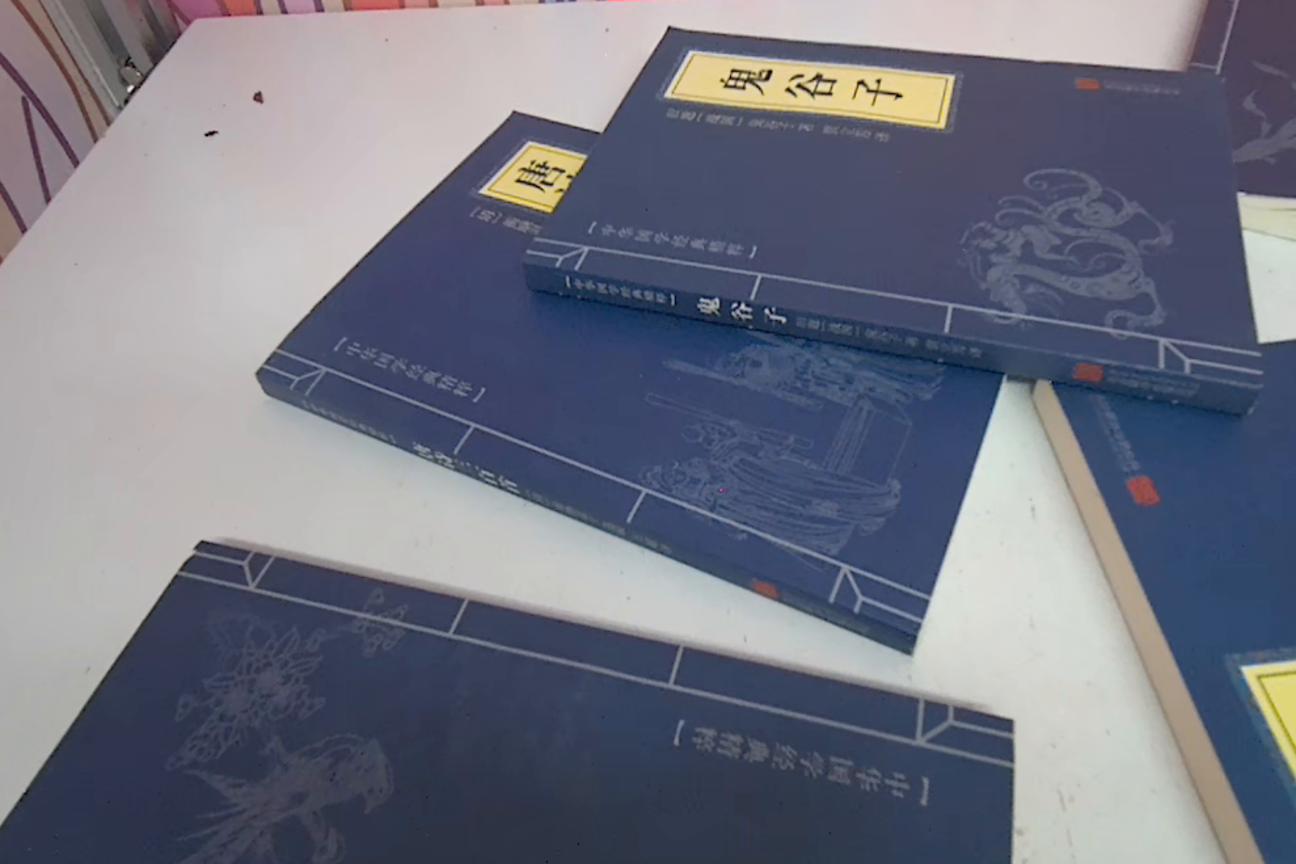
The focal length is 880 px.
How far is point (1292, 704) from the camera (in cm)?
16.9
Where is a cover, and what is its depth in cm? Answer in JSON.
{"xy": [781, 459], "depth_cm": 21.2}
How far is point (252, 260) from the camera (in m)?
0.286
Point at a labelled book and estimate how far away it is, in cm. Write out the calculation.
Position in the image: (983, 214)
Edge pixels: (600, 142), (1241, 248)
Size in pixels = √((1241 − 600)² + (248 − 142)²) = 650 px
Real size ≈ 18.6 cm
Depth = focal length × real size ÷ size in pixels = 880 × 18.6 ÷ 650 = 25.2 cm
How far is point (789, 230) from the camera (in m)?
0.247
